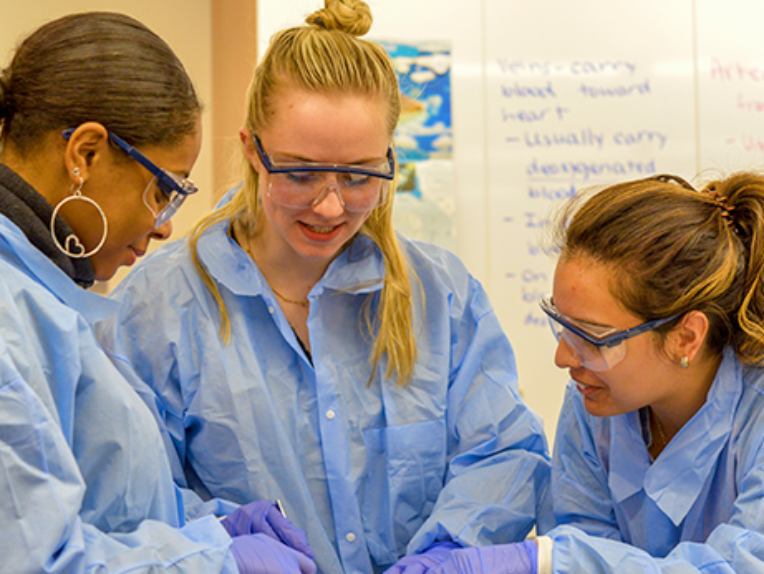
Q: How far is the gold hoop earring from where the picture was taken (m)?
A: about 1.18 meters
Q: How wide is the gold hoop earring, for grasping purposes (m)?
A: about 0.05 meters
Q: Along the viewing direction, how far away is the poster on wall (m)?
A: about 2.38 meters
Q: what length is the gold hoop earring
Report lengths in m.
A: about 0.08 meters
